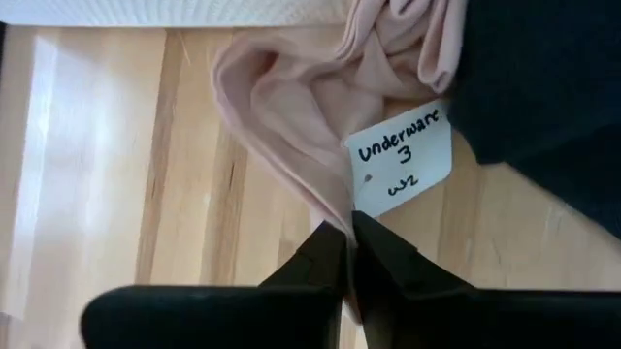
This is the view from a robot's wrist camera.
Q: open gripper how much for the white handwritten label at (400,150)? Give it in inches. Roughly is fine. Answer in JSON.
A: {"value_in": 2}
